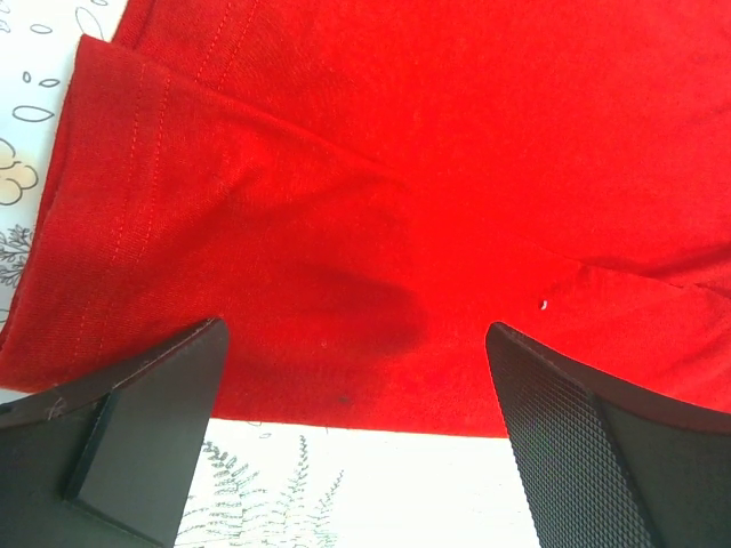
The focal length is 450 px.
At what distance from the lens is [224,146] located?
0.139 metres

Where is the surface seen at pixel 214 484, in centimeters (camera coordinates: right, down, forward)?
(-5.4, 7.8, 16.8)

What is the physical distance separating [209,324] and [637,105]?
207 mm

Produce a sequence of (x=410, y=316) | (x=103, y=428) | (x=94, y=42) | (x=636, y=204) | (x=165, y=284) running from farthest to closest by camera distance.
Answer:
(x=636, y=204), (x=410, y=316), (x=165, y=284), (x=94, y=42), (x=103, y=428)

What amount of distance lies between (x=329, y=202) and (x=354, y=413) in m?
0.087

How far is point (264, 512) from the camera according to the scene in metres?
0.181

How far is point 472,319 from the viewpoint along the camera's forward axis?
19.6 centimetres

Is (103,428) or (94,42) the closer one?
(103,428)

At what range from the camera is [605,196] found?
211 mm

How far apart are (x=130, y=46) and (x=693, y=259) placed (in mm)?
282

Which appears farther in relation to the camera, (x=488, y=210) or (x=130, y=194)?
(x=488, y=210)

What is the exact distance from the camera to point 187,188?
13.7cm

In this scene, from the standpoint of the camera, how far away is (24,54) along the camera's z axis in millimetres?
114

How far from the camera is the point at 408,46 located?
0.152 metres

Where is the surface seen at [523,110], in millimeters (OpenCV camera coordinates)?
(67, -67, 179)

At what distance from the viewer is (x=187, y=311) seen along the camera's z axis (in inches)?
5.83

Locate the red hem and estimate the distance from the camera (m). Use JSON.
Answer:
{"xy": [343, 377], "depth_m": 0.178}

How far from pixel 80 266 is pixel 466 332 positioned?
0.484 ft
